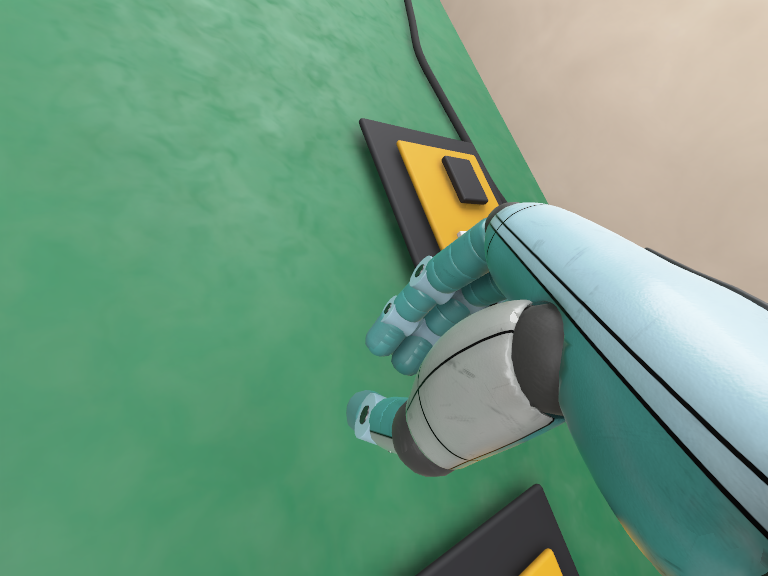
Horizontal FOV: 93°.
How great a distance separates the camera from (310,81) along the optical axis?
467mm

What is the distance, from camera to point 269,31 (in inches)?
18.33

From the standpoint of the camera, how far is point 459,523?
316 millimetres

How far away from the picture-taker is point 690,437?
0.169 ft

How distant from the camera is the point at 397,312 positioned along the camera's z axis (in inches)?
7.70

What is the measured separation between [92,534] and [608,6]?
1790mm

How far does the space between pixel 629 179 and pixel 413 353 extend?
4.581 ft

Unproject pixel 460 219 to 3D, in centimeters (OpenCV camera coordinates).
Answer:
(9.4, -8.5, 45.3)

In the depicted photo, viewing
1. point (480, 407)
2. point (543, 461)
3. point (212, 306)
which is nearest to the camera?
point (480, 407)

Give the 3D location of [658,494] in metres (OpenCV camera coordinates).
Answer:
(0.040, 0.030, 0.054)

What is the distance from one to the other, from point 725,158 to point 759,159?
0.07 m

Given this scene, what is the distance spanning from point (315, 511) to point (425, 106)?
579 millimetres

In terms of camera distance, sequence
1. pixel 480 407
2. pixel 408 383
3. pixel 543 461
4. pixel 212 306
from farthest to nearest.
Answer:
pixel 543 461
pixel 408 383
pixel 212 306
pixel 480 407

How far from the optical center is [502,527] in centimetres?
31.1

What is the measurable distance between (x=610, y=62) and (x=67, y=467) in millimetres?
1685

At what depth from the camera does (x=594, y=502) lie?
0.42 m

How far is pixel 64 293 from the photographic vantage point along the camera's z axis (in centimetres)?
23.7

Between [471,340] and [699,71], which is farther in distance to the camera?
[699,71]

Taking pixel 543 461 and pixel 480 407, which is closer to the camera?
pixel 480 407

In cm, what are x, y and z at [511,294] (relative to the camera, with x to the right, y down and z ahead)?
(3.7, 0.2, 10.8)

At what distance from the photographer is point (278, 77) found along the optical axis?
437 millimetres

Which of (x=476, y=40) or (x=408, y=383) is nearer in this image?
(x=408, y=383)

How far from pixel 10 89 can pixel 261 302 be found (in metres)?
0.24
